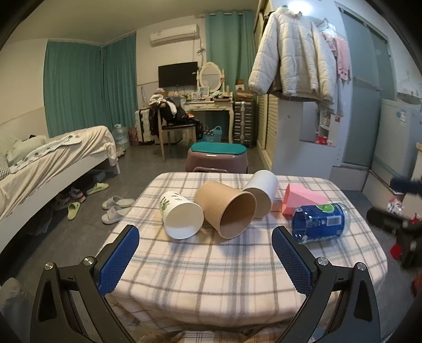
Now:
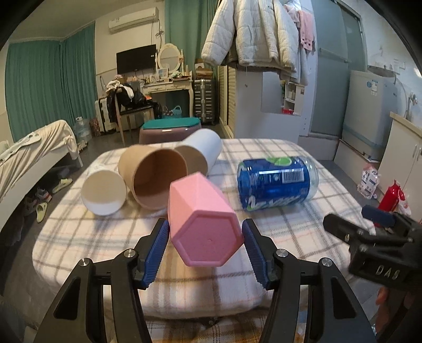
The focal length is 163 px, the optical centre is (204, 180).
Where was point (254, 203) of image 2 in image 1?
[306, 240]
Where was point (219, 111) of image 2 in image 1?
[257, 134]
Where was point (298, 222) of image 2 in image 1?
[331, 254]
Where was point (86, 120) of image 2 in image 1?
[124, 128]
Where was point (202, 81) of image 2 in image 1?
[243, 103]
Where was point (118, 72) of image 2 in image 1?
[159, 86]
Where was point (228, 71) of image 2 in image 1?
[269, 95]
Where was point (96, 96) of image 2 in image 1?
[136, 107]
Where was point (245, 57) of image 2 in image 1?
[289, 88]
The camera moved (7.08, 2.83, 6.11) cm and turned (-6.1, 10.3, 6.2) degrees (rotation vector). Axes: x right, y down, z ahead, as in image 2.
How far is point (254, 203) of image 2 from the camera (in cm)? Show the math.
In image 1: (306, 240)
Lens distortion: too large to triangulate
Depth by eye ~ 19.1 cm
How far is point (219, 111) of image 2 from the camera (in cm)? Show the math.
In image 1: (257, 134)
Lens distortion: too large to triangulate
Depth by eye ~ 232.4 cm
